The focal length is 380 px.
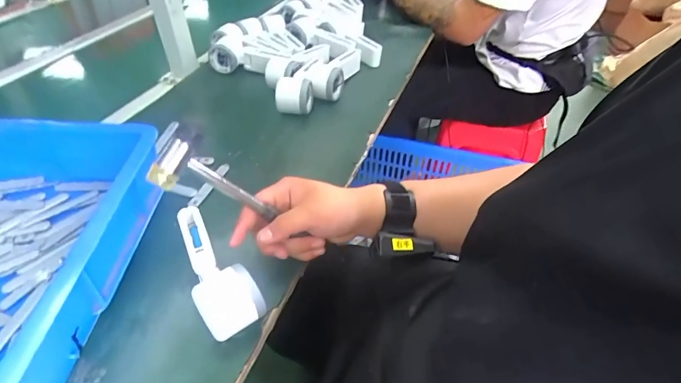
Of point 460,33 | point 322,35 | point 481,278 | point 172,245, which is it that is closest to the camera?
point 481,278

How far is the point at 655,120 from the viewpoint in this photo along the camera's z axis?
24.9cm

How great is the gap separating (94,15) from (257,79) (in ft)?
3.13

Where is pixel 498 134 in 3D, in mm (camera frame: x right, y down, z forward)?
(463, -167, 1164)

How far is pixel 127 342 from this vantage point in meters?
0.36

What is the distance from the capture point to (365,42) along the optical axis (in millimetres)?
799

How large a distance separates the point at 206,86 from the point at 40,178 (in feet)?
1.17

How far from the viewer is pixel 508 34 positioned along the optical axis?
98.6cm

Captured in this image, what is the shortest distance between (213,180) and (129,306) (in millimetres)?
171

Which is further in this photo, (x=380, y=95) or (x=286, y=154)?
(x=380, y=95)

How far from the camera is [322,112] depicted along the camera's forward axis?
0.72 metres

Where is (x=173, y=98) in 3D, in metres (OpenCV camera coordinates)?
(-0.336, -0.186, 0.755)

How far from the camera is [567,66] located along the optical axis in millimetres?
999

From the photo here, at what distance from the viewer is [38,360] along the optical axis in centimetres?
30.3

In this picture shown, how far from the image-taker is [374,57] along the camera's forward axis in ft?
2.64

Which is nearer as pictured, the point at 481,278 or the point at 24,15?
the point at 481,278

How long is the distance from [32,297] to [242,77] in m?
0.54

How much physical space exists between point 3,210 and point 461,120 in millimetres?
1072

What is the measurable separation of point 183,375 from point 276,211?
0.18m

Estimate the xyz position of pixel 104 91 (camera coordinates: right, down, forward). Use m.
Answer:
(-0.865, -0.368, 1.364)

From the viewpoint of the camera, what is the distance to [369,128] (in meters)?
0.91

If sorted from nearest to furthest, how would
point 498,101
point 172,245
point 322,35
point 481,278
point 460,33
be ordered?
1. point 481,278
2. point 172,245
3. point 322,35
4. point 460,33
5. point 498,101

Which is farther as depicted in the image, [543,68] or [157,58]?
[157,58]
